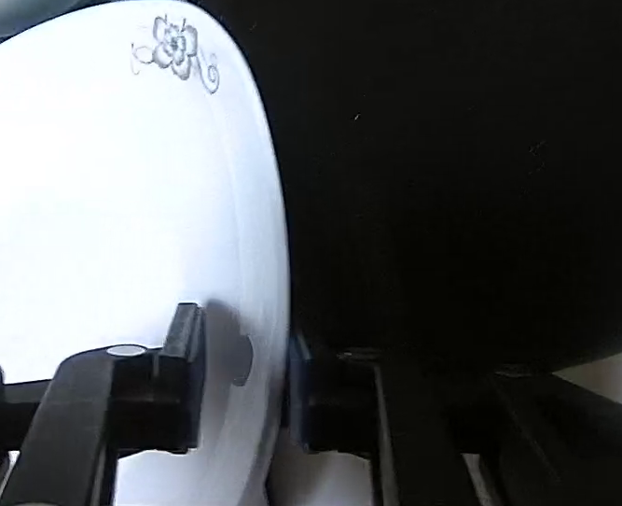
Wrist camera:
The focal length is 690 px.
I'd like the distance from the camera to point (x=13, y=409).

The camera is 8.5 centimeters from point (x=13, y=409).

I'm trying to figure out if point (x=29, y=54) or point (x=199, y=103) is closer to the camera. Which?

That would be point (x=199, y=103).

What's farther from the viewpoint: point (x=455, y=477) or point (x=168, y=187)?

Point (x=168, y=187) lies farther out.

Point (x=166, y=89) is how far from the camera?

Depth: 18.0 centimeters.

How far back from the lens is point (x=340, y=128)?

Point (x=340, y=128) sits about 19.5 centimeters away.

